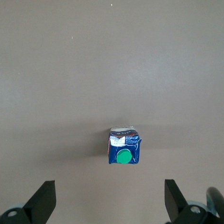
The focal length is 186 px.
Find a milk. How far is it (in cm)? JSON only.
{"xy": [124, 151], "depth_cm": 40.4}
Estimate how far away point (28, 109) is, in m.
0.601
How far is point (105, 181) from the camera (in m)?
0.628
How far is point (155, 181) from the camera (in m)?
0.628
